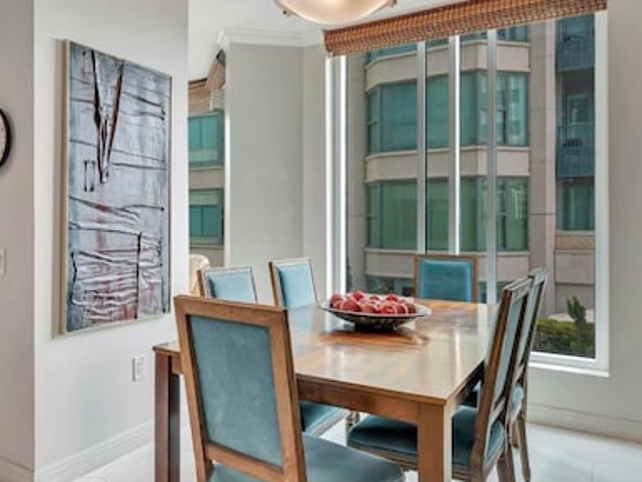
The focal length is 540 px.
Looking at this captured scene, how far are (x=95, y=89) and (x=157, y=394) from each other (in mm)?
1473

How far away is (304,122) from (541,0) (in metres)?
1.72

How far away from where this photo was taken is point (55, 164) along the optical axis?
2297mm

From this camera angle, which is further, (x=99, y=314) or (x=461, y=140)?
(x=461, y=140)

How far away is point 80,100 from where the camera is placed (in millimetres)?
2373

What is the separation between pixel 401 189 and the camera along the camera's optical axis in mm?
4094

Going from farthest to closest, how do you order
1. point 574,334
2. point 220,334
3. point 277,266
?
point 574,334 → point 277,266 → point 220,334

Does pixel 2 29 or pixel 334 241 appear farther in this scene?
pixel 334 241

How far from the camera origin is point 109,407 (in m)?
2.62

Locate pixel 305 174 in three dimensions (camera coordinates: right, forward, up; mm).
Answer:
(-129, 4128, 513)

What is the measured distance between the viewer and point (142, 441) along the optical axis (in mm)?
2809

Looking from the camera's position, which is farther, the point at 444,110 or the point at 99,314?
the point at 444,110

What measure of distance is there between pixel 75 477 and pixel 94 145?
1.56 m

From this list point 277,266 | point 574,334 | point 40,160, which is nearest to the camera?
point 40,160

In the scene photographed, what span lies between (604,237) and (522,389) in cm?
122

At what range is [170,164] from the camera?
9.72 ft

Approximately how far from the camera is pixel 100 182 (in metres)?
2.48

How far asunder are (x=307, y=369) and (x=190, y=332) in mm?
397

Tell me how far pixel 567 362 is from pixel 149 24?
316 cm

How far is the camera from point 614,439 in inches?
126

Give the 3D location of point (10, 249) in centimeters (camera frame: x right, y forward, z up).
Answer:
(-140, 228, -4)

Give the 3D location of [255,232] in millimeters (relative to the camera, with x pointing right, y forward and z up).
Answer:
(-508, 4074, 65)

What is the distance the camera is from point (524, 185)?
368 cm
